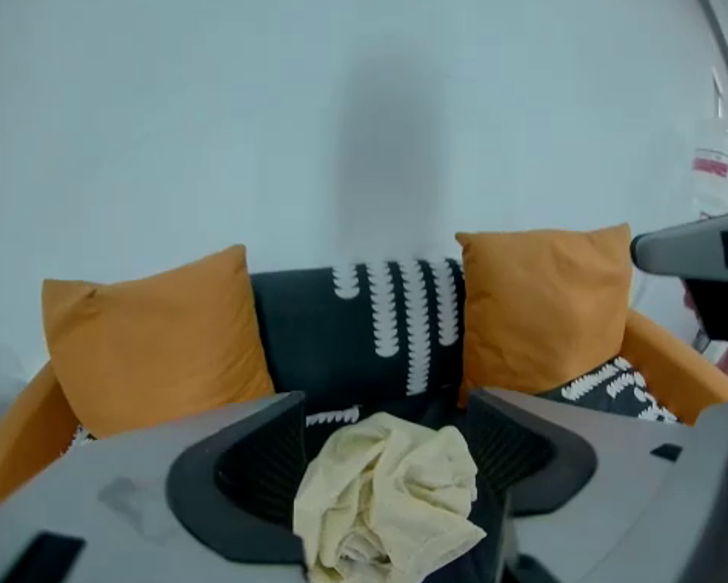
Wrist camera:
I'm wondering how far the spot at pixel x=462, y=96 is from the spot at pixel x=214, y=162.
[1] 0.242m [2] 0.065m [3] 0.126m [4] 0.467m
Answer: 4
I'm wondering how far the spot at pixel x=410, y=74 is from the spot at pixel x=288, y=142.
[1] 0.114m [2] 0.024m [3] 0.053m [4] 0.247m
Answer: 4
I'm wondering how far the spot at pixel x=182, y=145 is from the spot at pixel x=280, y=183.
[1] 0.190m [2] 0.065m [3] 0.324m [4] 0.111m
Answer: 1
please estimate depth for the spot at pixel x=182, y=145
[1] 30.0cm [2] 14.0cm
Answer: 1
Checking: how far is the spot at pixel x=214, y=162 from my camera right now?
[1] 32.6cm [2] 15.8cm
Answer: 1
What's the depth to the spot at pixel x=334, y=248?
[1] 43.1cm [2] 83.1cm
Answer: 1
